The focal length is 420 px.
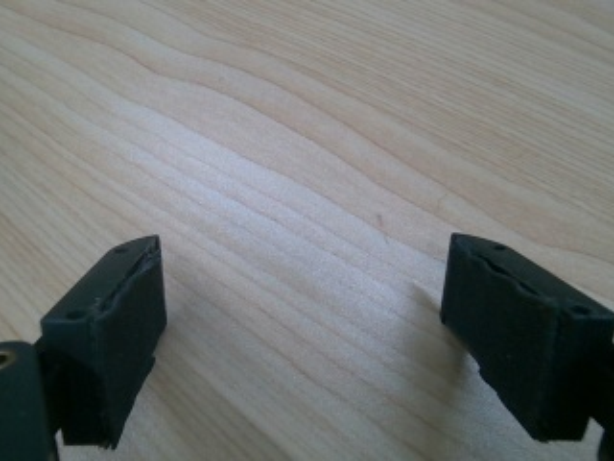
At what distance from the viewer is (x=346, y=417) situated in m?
0.094

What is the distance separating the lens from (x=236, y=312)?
4.11 inches

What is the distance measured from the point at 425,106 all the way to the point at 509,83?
3.5cm

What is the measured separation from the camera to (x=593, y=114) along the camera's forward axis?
150mm

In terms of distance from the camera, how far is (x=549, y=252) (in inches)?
4.74

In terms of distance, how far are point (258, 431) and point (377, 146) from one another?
0.294 ft

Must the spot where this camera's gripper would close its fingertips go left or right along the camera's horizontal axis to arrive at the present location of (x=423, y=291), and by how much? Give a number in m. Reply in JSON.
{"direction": "right", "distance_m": 0.032}

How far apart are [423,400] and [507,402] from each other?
1.07 inches

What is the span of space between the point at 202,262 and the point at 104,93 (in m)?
0.077

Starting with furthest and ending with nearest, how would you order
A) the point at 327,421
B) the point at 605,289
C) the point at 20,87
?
the point at 20,87 > the point at 605,289 > the point at 327,421

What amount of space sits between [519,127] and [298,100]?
0.074m

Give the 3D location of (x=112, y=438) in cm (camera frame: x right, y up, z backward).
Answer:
(-3.0, -3.2, -6.1)

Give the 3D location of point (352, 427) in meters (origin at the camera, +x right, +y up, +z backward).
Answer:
(0.010, -0.044, -0.094)

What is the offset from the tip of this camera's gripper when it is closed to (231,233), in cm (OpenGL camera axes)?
(-1.9, 0.6, -0.3)

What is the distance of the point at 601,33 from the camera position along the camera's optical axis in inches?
6.83

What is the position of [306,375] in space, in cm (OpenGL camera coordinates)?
(0.0, -3.4, -9.8)

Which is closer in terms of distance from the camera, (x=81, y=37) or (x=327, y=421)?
(x=327, y=421)

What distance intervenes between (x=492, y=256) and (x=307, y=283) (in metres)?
0.046

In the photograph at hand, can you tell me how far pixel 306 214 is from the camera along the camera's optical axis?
0.395 ft

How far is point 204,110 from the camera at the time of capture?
13.8 centimetres

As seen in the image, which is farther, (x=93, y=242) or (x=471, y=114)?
(x=471, y=114)

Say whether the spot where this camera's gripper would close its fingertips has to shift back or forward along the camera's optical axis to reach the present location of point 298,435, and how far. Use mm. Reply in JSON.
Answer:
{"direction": "back", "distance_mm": 21}

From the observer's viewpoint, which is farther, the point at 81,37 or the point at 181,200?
the point at 81,37

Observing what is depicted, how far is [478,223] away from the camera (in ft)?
0.405

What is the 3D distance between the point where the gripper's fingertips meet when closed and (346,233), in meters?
0.015

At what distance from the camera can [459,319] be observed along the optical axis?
0.299 ft

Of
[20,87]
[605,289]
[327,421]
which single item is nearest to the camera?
[327,421]
